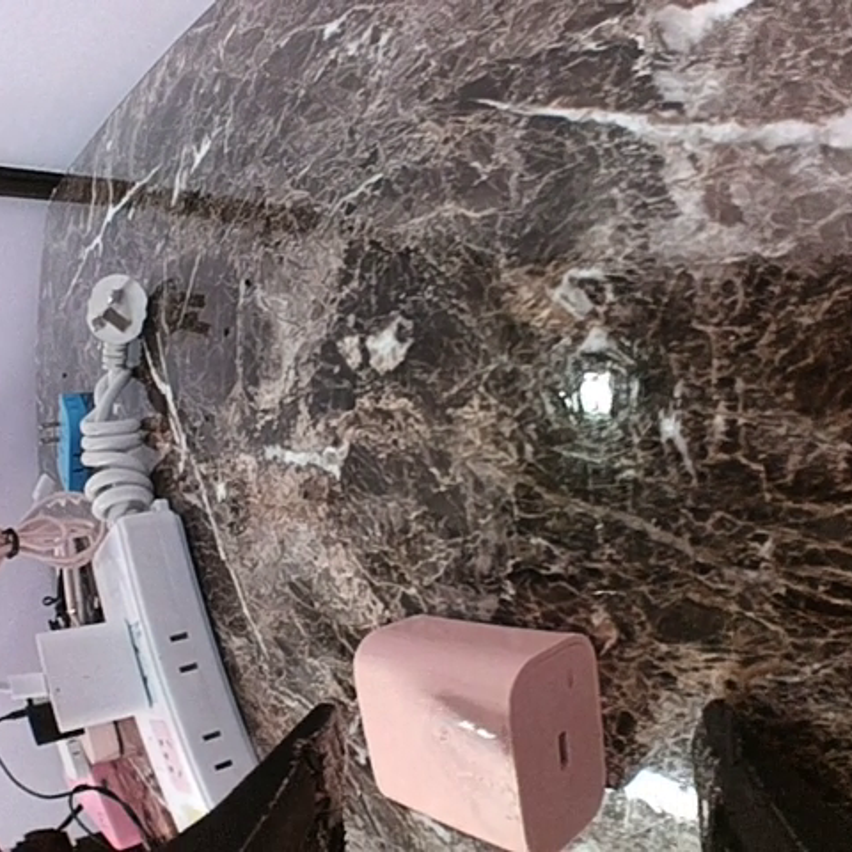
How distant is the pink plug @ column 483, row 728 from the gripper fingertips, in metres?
Estimated at 0.007 metres.
